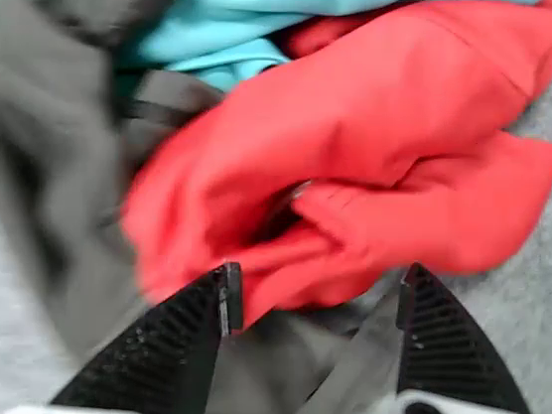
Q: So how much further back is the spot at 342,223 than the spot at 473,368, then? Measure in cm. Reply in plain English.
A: The spot at 342,223 is 5.9 centimetres farther back.
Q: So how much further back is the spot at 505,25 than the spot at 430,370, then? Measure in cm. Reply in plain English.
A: The spot at 505,25 is 5.5 centimetres farther back.
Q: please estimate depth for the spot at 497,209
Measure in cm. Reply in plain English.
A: 16.1 centimetres, roughly.
